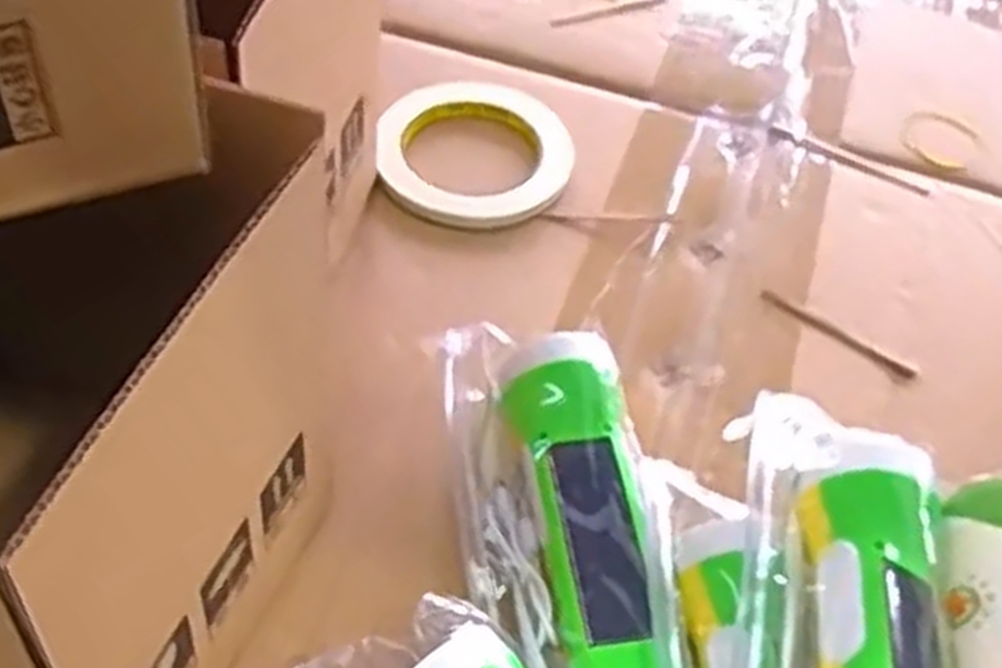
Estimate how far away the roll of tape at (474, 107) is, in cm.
64.0
